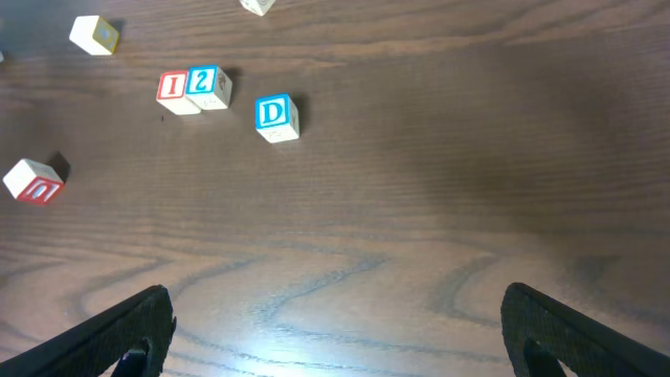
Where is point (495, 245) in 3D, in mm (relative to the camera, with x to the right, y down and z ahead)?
(122, 44, 252)

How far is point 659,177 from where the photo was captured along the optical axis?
0.791 feet

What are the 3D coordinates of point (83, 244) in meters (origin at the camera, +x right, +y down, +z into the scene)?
(-0.244, 0.056, 0.330)

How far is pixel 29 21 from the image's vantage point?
1.429 ft

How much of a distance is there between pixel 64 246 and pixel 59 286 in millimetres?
38

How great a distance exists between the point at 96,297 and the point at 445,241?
1.035ft

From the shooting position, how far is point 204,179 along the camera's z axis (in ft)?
1.05

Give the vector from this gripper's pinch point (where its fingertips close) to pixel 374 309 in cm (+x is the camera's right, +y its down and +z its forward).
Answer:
(3.3, 5.9, 16.4)

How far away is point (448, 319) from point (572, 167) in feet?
0.49

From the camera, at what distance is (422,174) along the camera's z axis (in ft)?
0.91

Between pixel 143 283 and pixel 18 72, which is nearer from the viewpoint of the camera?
pixel 143 283

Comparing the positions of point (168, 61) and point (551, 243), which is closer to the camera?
point (551, 243)

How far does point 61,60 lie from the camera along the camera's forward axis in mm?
405

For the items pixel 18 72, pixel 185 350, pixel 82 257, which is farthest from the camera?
pixel 18 72

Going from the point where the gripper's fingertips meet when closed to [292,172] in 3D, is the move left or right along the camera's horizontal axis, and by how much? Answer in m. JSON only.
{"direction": "left", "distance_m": 0.035}

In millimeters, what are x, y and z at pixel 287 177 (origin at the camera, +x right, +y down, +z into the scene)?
(-39, -8, 302)

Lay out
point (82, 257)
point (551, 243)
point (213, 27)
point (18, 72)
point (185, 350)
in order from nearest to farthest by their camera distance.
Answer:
1. point (551, 243)
2. point (185, 350)
3. point (82, 257)
4. point (213, 27)
5. point (18, 72)

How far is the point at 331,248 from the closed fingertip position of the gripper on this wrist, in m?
0.18

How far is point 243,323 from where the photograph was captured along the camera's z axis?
27.7 centimetres

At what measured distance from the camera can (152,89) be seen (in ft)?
1.19

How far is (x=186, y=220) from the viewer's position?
31.2 cm

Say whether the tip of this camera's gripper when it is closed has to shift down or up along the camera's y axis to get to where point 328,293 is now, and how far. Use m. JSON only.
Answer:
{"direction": "down", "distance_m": 0.050}

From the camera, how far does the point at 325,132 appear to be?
30.5 centimetres

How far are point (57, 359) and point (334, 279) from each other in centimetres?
22.1

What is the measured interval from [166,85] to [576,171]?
356 millimetres

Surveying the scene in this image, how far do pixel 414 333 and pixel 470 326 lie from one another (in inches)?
1.59
